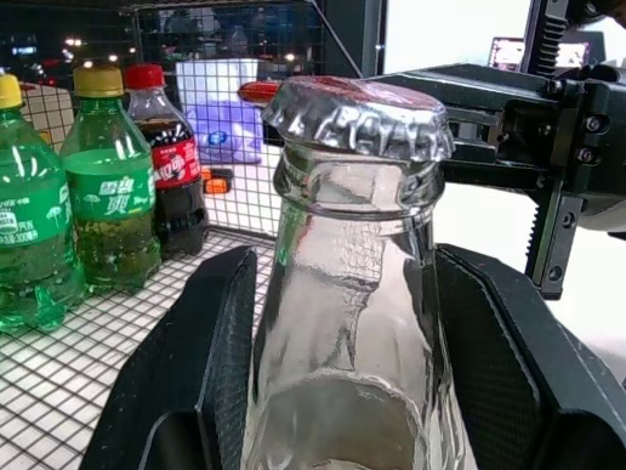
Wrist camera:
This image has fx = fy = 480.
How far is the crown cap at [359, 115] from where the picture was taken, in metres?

about 0.077 m

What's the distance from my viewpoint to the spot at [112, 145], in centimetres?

about 31.1 cm

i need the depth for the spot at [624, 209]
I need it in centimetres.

about 16.0 cm

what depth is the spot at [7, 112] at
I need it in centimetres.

about 26.1 cm

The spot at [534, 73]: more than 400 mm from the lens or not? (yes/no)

no

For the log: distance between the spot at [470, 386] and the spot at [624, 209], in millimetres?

about 111 mm

